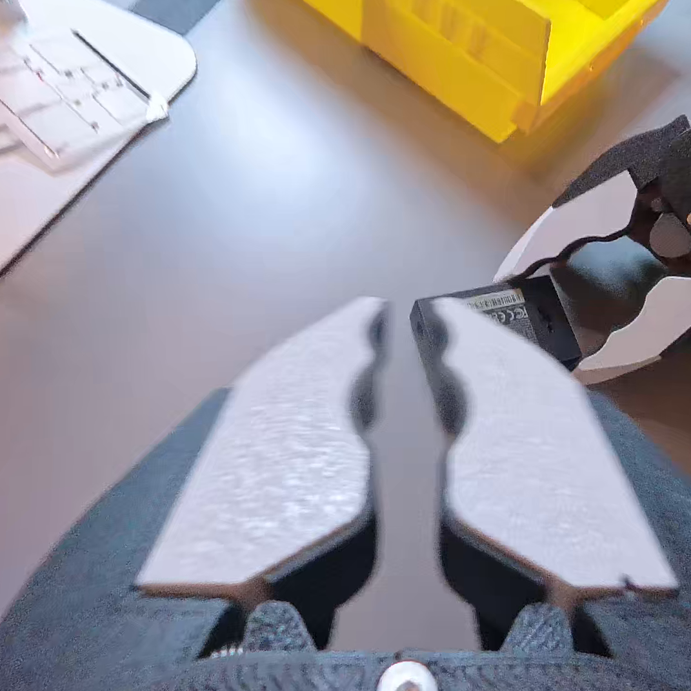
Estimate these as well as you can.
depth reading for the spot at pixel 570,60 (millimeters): 323
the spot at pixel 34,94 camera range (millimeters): 341
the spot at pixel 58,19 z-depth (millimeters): 378
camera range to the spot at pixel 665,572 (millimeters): 61
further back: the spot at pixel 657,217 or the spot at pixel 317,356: spot at pixel 657,217
